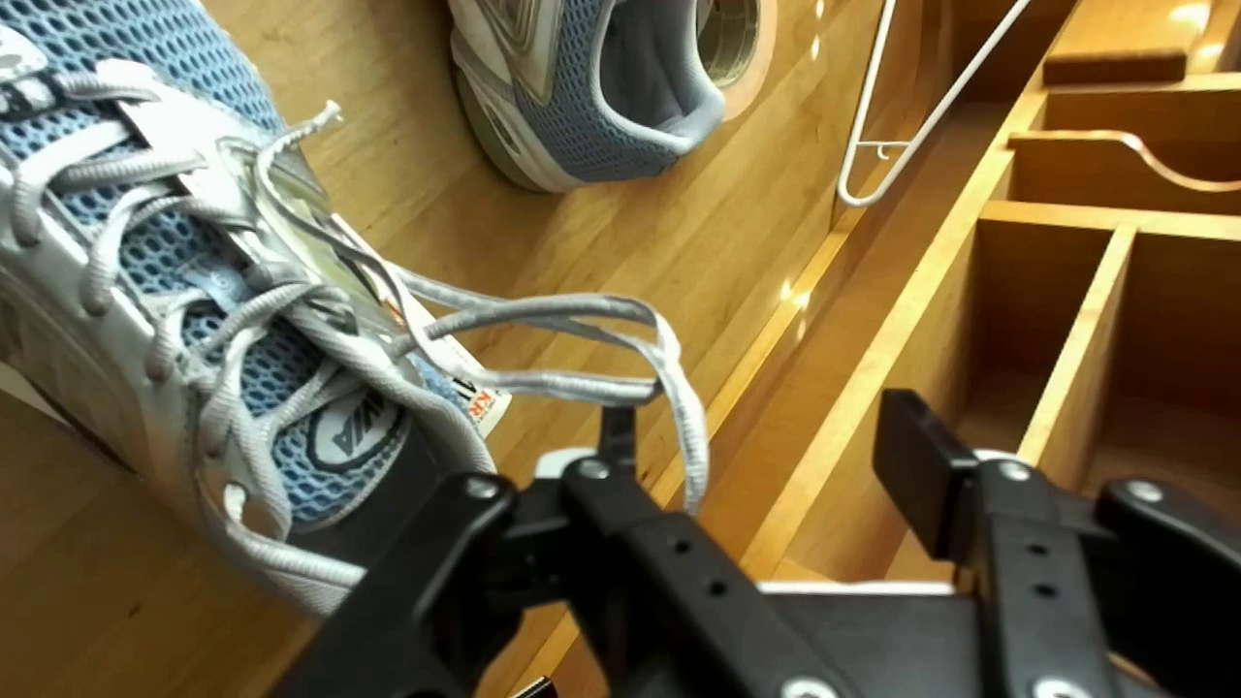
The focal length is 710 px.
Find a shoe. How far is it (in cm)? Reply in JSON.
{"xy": [592, 100], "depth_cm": 29.4}
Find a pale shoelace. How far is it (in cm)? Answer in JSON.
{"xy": [62, 166], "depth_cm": 14.5}
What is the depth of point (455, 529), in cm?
10.5
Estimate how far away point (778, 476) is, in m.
0.534
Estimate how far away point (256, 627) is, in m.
0.321
